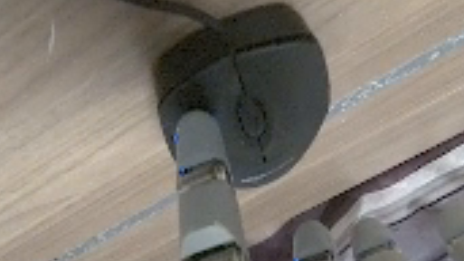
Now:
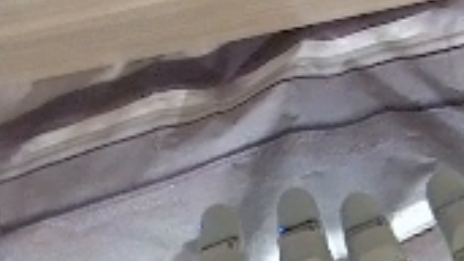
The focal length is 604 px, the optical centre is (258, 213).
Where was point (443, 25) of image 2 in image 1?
out of view
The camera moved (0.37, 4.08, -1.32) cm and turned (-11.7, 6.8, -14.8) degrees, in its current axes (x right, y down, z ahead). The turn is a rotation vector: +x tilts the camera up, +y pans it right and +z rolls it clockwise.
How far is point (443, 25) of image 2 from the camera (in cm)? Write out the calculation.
Match in image 1: out of view, so can't triangulate
Depth ~ 56.6 cm
